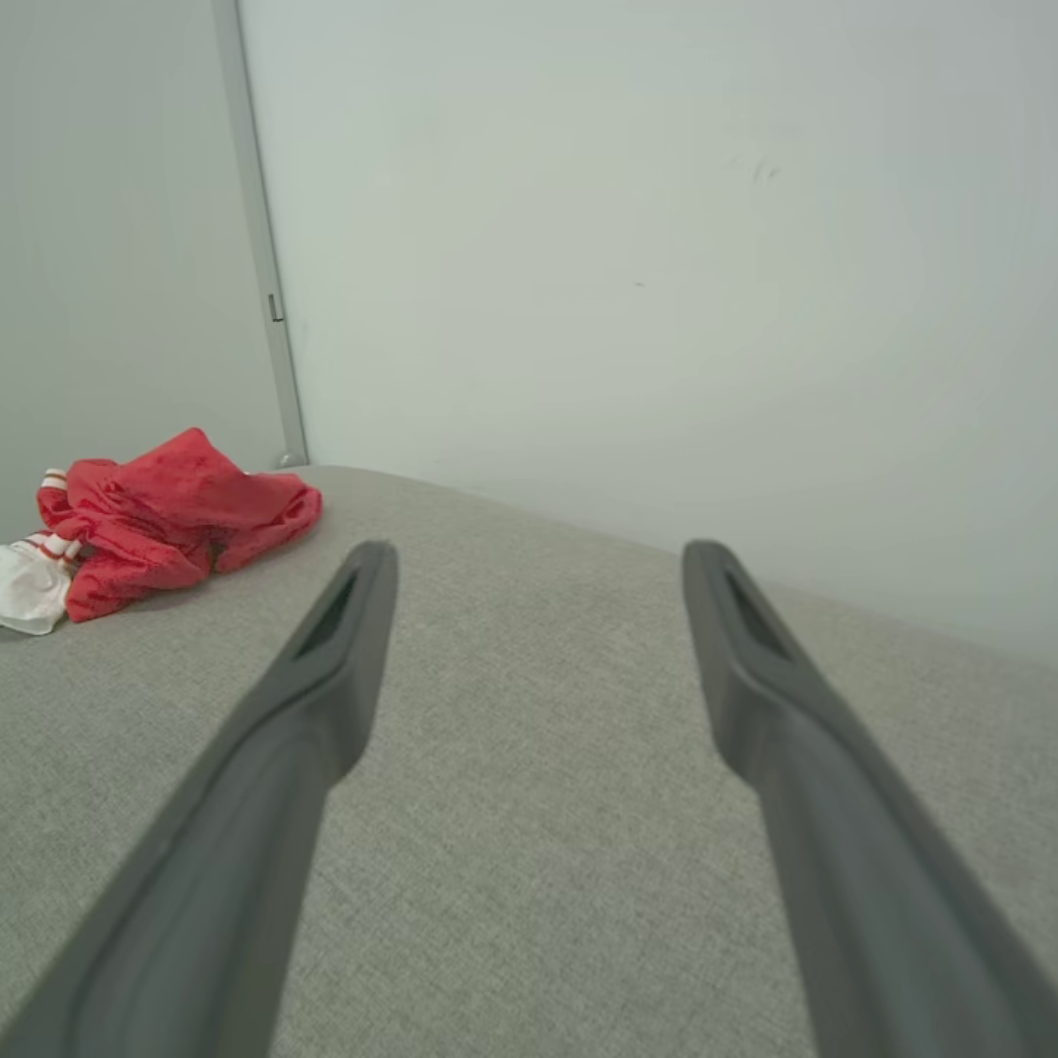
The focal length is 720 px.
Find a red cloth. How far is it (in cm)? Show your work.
Position in the image: (177, 516)
Edge pixels: (157, 449), (202, 578)
Size in pixels = sqrt((202 - 157)^2 + (578 - 449)^2) = 137 px
Physical size: about 8.1 cm
Depth = focal length * physical size / size in pixels = 720 * 8.1 / 137 = 42.6 cm
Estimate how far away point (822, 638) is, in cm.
39.2
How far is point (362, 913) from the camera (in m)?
0.24
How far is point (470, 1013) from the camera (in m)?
0.21
